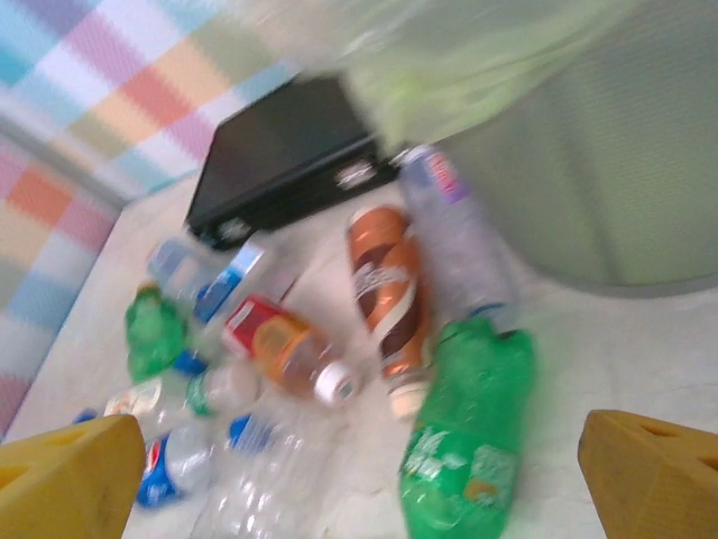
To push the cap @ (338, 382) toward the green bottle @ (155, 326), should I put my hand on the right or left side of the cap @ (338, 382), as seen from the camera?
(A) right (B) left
A

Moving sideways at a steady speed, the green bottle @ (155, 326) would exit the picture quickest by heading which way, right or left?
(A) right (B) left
B

